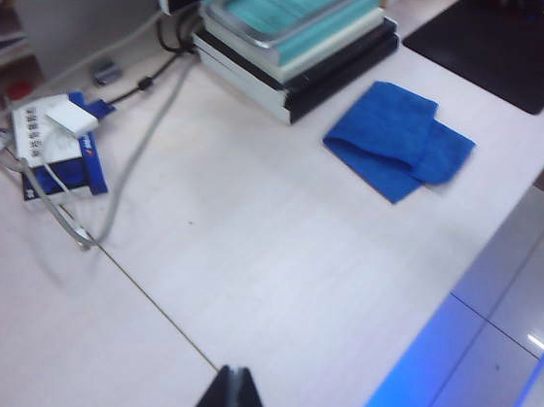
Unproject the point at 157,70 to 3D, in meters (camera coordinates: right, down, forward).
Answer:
(-0.188, -0.218, 0.724)

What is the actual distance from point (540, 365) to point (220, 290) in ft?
1.20

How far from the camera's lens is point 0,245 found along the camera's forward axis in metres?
0.54

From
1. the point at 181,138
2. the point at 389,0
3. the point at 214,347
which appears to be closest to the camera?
the point at 214,347

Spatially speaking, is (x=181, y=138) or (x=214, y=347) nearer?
(x=214, y=347)

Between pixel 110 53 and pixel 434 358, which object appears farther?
pixel 434 358

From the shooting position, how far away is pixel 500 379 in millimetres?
1243

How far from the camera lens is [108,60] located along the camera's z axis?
2.327 feet

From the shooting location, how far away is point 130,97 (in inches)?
27.75

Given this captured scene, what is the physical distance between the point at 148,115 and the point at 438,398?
41.91 inches

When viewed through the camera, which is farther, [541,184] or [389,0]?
[541,184]

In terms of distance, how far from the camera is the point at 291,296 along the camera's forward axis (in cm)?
51.9

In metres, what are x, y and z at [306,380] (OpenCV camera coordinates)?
(0.036, 0.185, 0.465)

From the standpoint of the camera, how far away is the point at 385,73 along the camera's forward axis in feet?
2.54

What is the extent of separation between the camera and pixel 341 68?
2.372ft

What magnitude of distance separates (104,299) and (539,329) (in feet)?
4.32

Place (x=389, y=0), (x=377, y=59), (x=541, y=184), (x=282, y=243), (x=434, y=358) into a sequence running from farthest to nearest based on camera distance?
(x=541, y=184), (x=434, y=358), (x=389, y=0), (x=377, y=59), (x=282, y=243)

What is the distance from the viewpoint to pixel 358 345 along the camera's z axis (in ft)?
1.60

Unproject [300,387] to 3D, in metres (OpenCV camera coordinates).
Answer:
(0.029, 0.190, 0.461)

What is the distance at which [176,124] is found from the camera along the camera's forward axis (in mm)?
675

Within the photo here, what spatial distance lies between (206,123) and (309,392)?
41.2 centimetres

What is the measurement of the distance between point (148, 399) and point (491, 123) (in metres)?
0.64

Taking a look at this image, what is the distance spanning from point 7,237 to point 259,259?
30.9cm
